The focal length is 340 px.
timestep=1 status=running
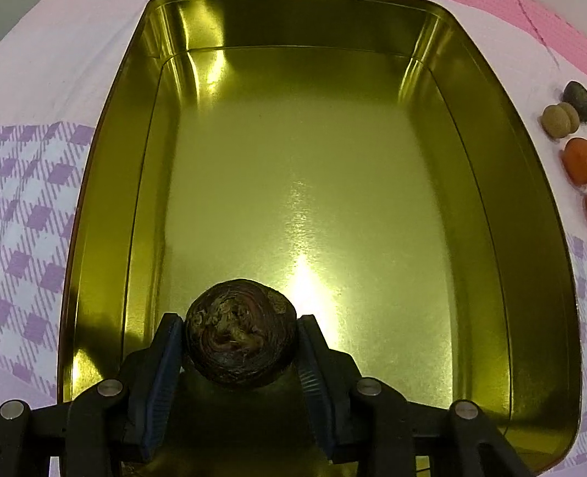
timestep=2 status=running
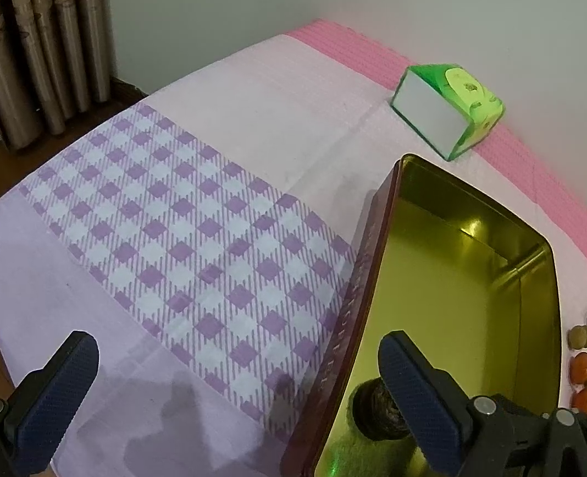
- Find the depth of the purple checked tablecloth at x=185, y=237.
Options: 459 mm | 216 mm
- 216 mm
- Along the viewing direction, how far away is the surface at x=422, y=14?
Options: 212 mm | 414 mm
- 414 mm
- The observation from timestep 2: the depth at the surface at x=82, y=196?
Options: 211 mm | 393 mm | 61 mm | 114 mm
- 211 mm
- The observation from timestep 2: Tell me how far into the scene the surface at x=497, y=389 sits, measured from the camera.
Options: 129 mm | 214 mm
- 214 mm
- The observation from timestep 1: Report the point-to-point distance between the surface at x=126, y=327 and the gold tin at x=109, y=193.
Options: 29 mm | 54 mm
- 54 mm
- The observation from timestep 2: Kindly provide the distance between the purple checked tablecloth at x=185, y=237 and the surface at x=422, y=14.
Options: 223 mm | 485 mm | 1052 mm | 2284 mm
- 485 mm
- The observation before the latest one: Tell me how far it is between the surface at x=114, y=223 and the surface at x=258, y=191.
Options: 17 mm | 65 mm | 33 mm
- 65 mm
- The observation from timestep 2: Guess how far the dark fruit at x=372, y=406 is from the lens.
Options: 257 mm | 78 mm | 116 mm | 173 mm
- 173 mm
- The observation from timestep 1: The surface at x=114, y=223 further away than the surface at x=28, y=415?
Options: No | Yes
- Yes
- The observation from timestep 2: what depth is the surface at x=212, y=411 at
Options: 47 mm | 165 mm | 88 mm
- 165 mm
